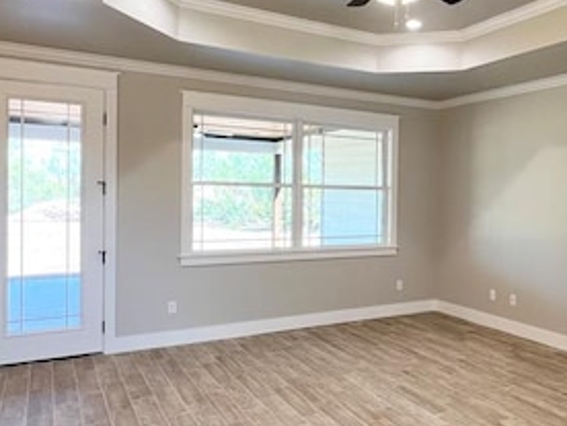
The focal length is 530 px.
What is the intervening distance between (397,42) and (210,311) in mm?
3286

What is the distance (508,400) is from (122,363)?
326 centimetres

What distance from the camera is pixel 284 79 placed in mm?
5614

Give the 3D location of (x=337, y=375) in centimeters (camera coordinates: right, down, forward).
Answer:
(49, 134, 438)

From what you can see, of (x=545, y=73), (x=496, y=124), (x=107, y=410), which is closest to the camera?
(x=107, y=410)

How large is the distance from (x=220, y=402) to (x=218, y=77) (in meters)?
3.14

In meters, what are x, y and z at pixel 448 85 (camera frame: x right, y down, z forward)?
(1.86, -1.42, 5.59)

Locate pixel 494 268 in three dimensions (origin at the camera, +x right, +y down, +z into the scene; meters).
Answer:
(2.43, 0.64, 5.67)

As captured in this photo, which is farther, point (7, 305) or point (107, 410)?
point (7, 305)

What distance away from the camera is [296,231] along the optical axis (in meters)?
6.00

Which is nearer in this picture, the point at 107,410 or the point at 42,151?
the point at 107,410

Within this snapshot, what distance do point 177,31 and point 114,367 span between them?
2838 millimetres

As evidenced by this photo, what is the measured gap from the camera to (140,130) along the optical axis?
5340 millimetres

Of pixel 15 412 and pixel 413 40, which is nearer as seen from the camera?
pixel 15 412

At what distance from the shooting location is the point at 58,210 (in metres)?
5.12

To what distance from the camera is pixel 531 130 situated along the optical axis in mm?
5172

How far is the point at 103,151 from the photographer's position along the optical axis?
17.1ft

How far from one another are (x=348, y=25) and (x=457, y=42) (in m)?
1.07

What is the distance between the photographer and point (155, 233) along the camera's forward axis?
5.42 meters

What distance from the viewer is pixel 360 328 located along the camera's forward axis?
5.89m

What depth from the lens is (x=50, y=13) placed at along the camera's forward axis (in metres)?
4.04

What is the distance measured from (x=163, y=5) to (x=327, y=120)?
230 cm

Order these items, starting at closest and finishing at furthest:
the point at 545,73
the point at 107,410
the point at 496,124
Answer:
1. the point at 107,410
2. the point at 545,73
3. the point at 496,124
